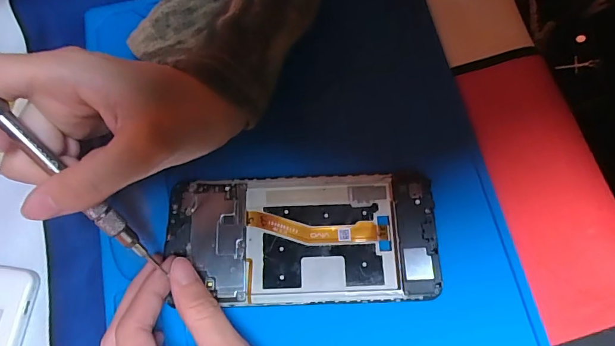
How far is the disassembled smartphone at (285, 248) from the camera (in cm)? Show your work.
Opposite edges: (163, 250), (437, 237)
Real span parallel to the image plane ~ 15.3 cm
Span in pixels = sqrt((437 - 163)**2 + (250 - 237)**2) = 274 px
Focal length ~ 400 px
Distance = focal length * real span / span in pixels = 400 * 15.3 / 274 = 22.3 cm
